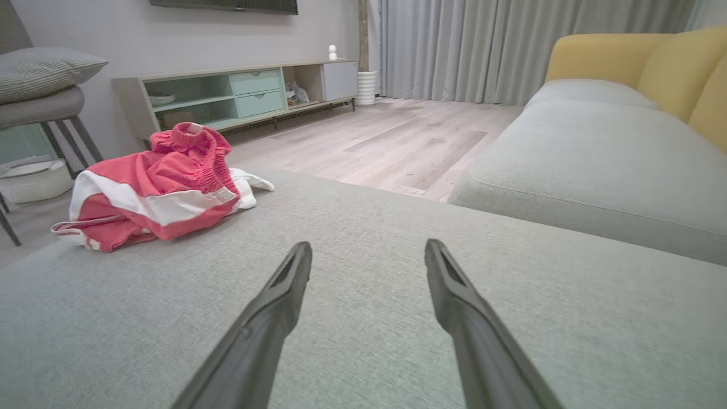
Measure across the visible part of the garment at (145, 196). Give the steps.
Real size ~ 21.1 cm
Edges: (59, 236), (224, 160)
Apparent size = sqrt((224 - 59)**2 + (236 - 160)**2) = 182 px
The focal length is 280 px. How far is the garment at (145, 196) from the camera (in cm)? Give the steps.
Depth = focal length * real size / apparent size = 280 * 21.1 / 182 = 32.5 cm
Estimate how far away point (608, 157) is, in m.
0.545
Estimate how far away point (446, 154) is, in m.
1.725
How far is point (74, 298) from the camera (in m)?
0.257
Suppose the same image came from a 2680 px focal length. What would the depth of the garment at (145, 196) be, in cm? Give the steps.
Depth = focal length * real size / apparent size = 2680 * 21.1 / 182 = 310.7 cm
